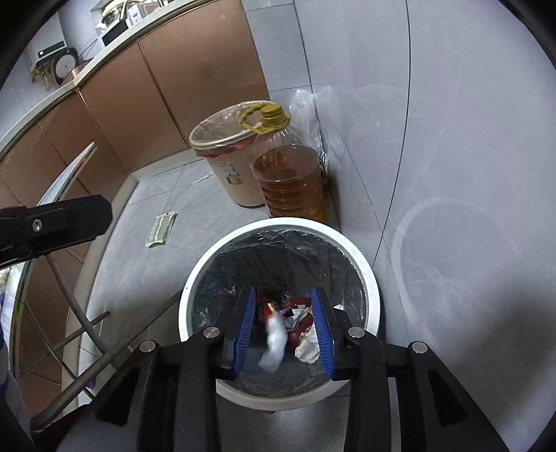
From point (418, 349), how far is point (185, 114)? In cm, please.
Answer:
103.6
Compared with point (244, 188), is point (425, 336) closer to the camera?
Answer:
Yes
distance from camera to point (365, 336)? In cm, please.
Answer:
7.3
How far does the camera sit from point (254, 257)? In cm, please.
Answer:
33.1
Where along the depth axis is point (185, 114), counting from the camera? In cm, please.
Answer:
76.8
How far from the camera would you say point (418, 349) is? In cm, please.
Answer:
6.2
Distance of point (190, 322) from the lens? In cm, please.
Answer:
24.5
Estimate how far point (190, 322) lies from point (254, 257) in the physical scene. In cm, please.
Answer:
13.9
